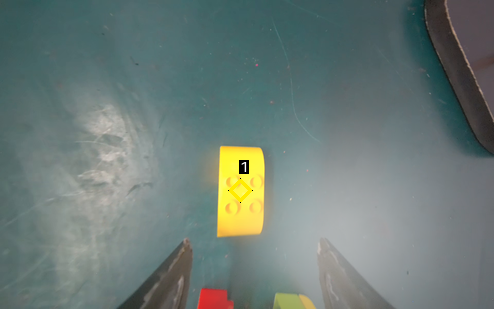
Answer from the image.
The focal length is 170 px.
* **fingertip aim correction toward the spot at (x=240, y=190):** 0.8 centimeters left, 1.4 centimeters up
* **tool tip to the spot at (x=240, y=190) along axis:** 3.1 centimeters
